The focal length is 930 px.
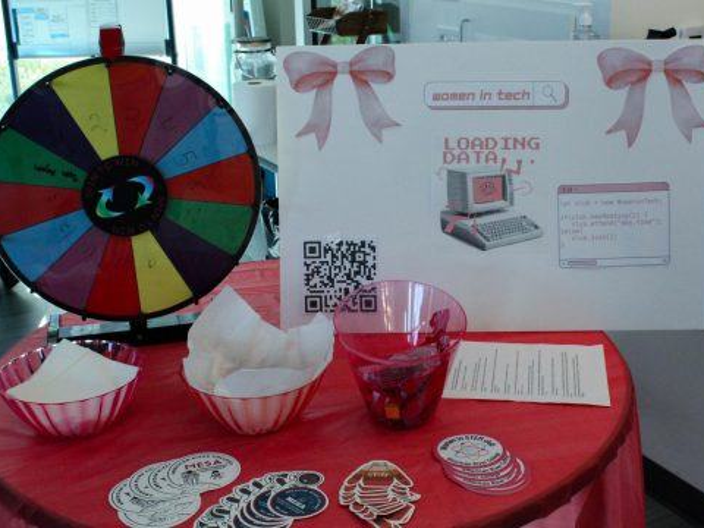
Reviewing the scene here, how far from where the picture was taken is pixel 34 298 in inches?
152

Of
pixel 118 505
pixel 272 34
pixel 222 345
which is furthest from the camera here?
pixel 272 34

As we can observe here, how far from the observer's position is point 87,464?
1105 mm

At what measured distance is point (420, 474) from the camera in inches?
41.7

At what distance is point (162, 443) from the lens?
3.76 ft

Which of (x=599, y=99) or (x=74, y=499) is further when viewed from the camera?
(x=599, y=99)

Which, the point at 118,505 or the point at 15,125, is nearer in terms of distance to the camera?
the point at 118,505

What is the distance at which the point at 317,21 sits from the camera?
3.53 meters

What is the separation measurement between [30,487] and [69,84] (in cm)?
56

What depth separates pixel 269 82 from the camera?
323 centimetres

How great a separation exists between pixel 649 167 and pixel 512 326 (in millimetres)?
322

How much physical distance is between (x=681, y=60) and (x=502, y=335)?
19.7 inches

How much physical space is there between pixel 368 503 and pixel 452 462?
13 cm

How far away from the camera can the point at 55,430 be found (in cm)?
114

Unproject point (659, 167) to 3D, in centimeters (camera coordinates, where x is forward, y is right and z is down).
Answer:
(143, 47, -15)

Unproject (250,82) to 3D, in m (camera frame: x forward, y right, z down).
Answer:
(3.23, -0.35, -0.62)

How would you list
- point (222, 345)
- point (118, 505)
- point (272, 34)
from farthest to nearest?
point (272, 34)
point (222, 345)
point (118, 505)

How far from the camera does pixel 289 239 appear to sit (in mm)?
1433

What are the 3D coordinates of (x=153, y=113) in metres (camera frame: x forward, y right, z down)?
(1.32, -0.28, -0.21)

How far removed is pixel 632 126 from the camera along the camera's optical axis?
1.43 m

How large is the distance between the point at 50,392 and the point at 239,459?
0.89ft

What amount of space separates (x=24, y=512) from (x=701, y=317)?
1.03 metres

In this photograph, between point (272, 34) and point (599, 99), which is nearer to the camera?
point (599, 99)
